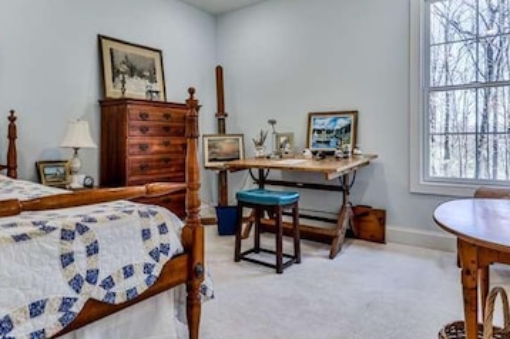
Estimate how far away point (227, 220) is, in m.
4.328
